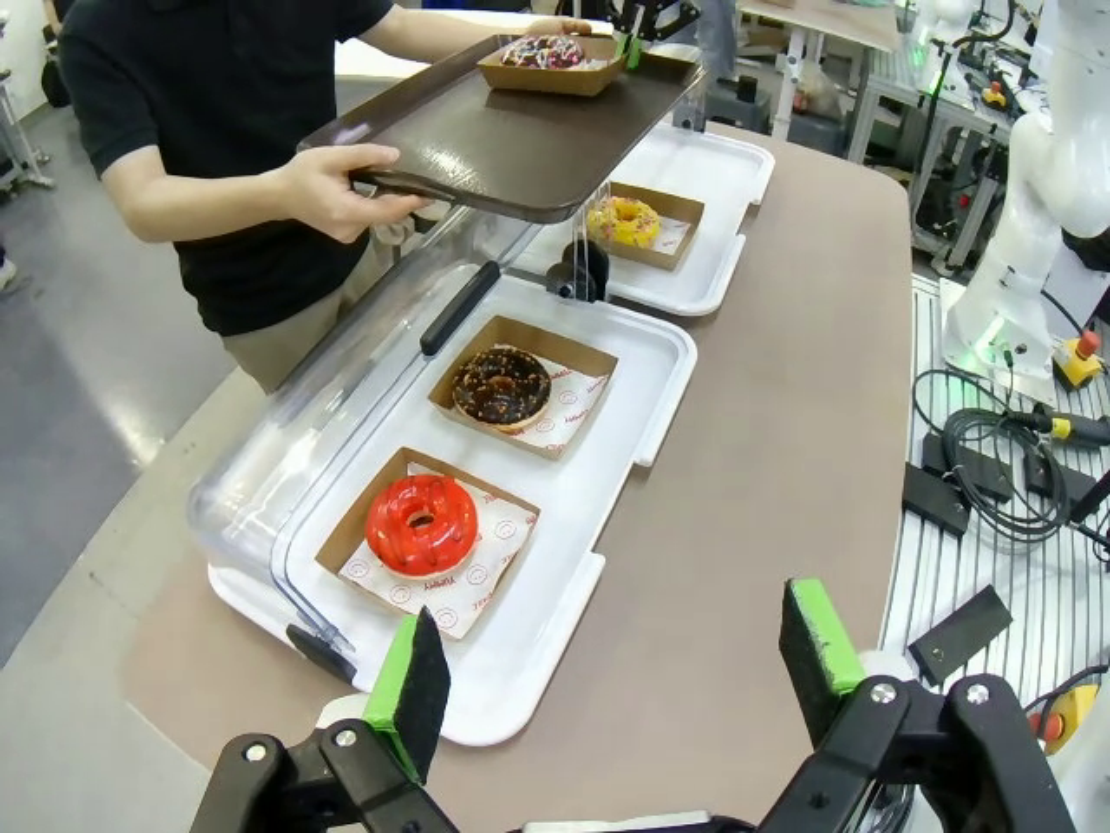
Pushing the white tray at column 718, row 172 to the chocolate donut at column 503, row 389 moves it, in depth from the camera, closer
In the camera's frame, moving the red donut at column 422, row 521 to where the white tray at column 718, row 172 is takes 14.2 inches right, 18.3 inches up and 15.2 inches forward.
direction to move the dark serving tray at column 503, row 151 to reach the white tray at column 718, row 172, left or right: right
